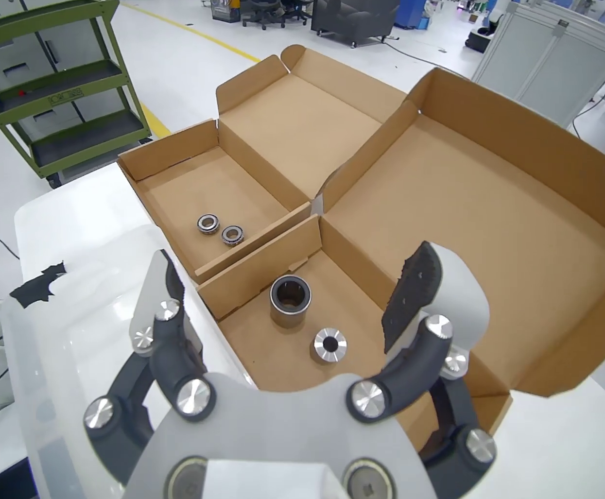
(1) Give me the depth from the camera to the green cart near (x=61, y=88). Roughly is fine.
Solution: 94 centimeters
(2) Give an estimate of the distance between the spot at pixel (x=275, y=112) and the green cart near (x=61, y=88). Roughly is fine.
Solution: 130 centimeters
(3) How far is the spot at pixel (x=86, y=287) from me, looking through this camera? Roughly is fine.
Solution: 29 centimeters
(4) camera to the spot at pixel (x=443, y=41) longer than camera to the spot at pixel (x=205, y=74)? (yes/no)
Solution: Yes
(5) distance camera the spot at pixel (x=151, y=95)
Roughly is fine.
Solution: 171 centimeters
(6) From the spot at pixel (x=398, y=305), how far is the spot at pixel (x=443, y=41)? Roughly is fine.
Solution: 478 centimeters
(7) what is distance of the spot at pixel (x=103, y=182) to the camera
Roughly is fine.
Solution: 45 centimeters
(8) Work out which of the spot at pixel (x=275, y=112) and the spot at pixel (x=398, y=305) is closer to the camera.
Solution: The spot at pixel (x=398, y=305)
